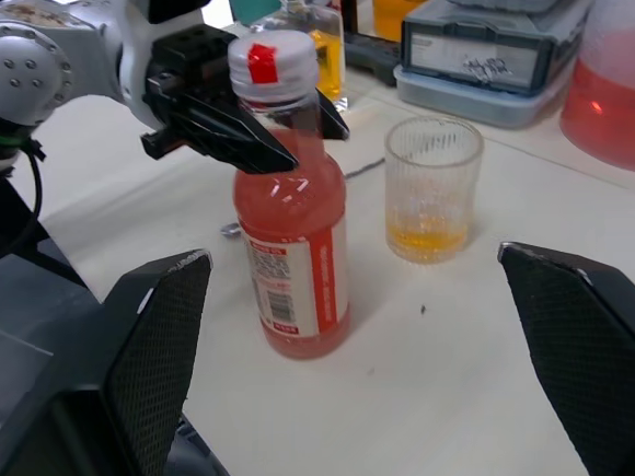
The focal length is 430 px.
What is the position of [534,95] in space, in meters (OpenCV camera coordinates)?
(0.228, -0.150, 0.447)

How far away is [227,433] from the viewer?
0.254m

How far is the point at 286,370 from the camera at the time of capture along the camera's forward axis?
0.926ft

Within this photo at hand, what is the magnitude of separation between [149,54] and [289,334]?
0.178 meters

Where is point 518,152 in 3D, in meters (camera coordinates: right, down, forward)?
(0.205, -0.087, 0.436)

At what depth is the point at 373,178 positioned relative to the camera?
1.408 ft

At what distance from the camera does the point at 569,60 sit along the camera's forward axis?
0.476 metres

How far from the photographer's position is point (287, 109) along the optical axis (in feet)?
0.607

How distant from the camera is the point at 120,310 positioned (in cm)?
6.8

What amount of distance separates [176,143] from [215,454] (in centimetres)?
17.5

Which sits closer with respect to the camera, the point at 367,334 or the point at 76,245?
the point at 367,334

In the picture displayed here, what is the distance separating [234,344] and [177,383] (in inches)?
8.90

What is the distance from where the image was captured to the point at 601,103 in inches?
15.09

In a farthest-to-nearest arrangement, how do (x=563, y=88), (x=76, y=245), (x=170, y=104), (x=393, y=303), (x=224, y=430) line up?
(x=563, y=88), (x=76, y=245), (x=393, y=303), (x=224, y=430), (x=170, y=104)

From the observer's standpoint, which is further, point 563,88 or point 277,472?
point 563,88

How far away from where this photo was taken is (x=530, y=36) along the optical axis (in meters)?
0.412

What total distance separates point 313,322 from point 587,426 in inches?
7.86
